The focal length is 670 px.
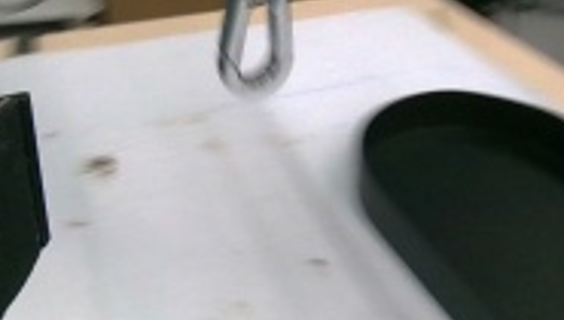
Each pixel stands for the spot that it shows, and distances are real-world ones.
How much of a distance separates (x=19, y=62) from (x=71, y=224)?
22.2 cm

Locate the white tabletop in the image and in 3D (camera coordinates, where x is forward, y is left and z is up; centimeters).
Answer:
(144,260), at (35.5, 7.2, -5.2)

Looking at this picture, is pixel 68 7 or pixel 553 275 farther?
pixel 68 7

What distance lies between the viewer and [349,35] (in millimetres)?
599

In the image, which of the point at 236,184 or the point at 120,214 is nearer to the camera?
the point at 120,214

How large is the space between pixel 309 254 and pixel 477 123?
17.3 cm

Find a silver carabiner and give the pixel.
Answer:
(254, 38)

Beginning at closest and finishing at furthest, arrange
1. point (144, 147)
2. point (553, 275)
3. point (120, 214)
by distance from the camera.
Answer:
point (553, 275) → point (120, 214) → point (144, 147)

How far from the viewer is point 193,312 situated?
1.074 feet

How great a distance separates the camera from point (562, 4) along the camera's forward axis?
2.457 metres

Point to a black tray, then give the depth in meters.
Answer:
(556, 260), 0.363 meters

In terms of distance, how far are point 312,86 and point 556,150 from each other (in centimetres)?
18.4

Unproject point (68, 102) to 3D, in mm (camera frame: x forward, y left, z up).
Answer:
(486, 157, 43)

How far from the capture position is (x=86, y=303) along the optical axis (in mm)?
329

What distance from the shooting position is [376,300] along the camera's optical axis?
33.7 centimetres

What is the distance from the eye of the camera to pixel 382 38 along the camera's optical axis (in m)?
0.597

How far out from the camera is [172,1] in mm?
1984

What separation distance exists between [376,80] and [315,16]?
0.169 m

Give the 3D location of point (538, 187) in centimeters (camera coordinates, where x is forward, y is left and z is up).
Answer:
(41.5, -15.9, -1.6)

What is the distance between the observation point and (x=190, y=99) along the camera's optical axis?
1.628ft
